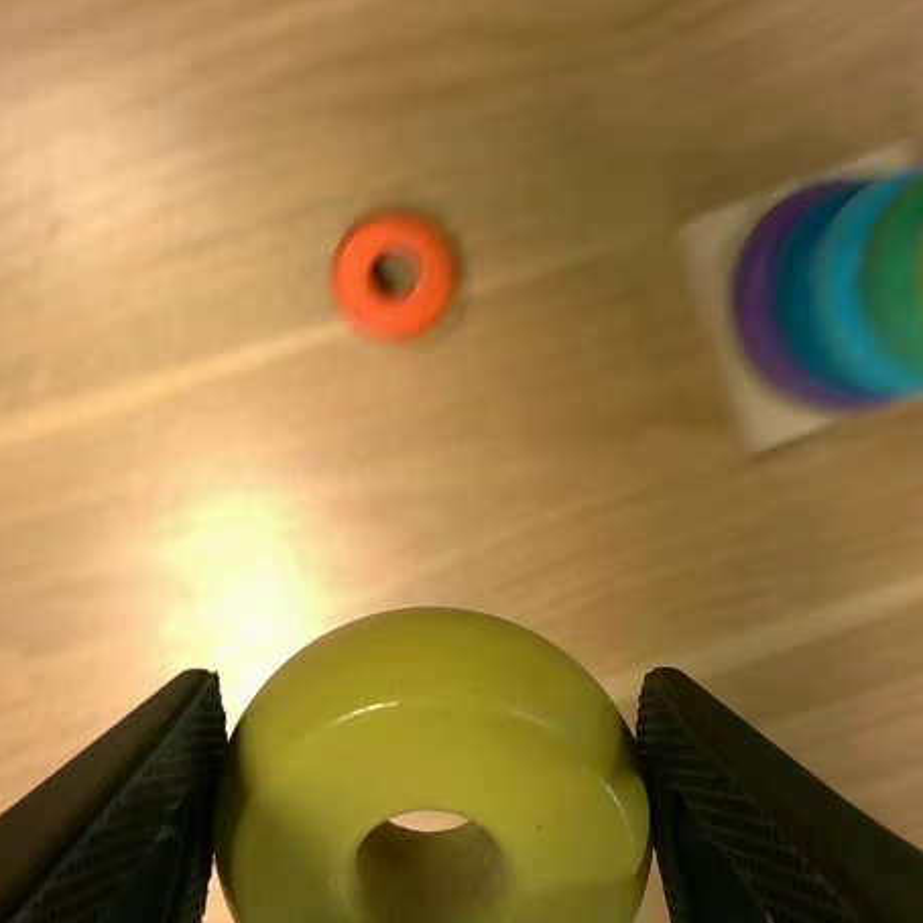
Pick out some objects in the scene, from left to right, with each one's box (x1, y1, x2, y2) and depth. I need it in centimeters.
orange ring: [333, 213, 455, 342]; 26.8 cm
purple ring: [732, 181, 882, 411]; 25.7 cm
blue ring: [775, 183, 882, 401]; 24.0 cm

